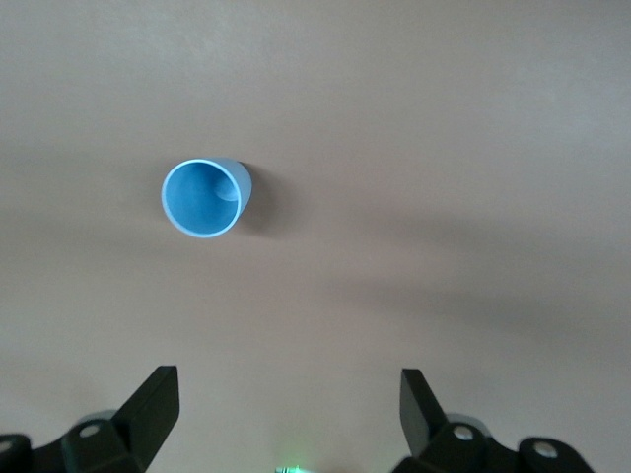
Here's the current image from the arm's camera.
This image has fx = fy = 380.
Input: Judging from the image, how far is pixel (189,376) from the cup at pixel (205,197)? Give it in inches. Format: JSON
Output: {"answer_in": 11.1}
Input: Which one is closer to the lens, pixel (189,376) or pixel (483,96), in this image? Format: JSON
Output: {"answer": "pixel (483,96)"}
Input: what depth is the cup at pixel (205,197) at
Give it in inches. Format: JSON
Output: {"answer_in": 18.1}
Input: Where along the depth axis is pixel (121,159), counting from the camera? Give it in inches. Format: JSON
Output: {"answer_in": 18.5}
